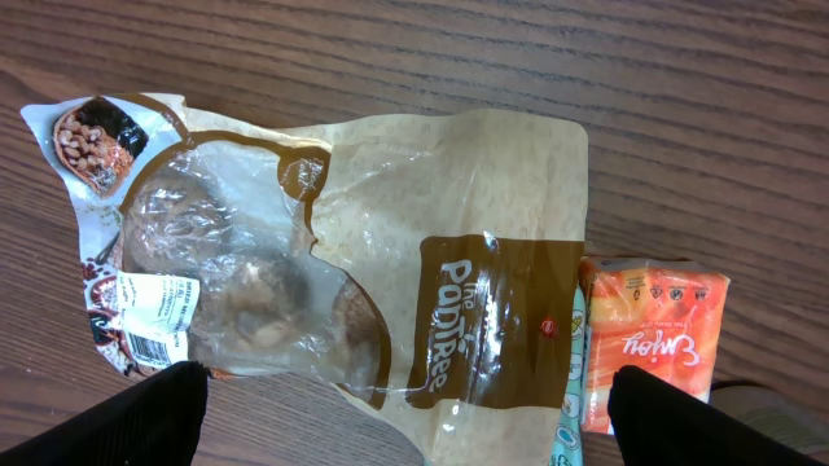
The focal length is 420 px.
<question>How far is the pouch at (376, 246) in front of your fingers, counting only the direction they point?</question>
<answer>6.9 centimetres.</answer>
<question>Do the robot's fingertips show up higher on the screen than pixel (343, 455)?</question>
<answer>Yes.</answer>
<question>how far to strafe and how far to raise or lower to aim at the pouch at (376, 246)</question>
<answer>Left by 1.3 centimetres, up by 0.0 centimetres.</answer>
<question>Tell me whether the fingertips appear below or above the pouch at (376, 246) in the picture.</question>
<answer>Below.</answer>
